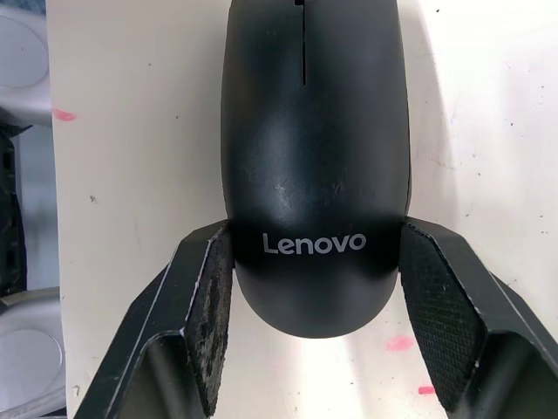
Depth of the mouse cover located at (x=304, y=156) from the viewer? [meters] about 0.085 m
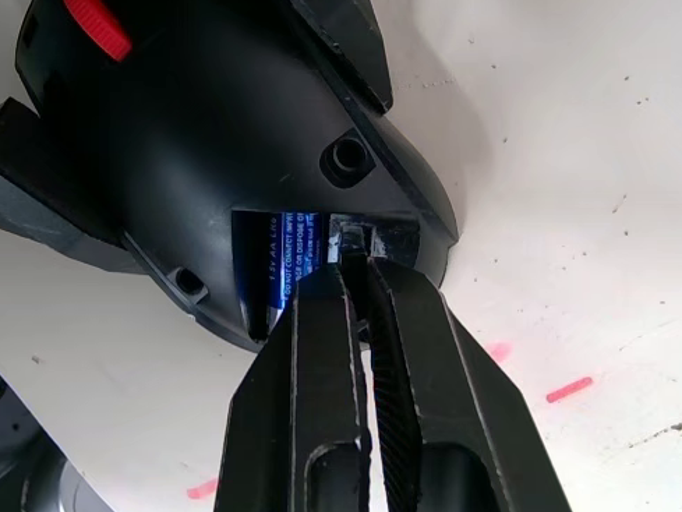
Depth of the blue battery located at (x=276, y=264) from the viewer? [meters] about 0.117 m
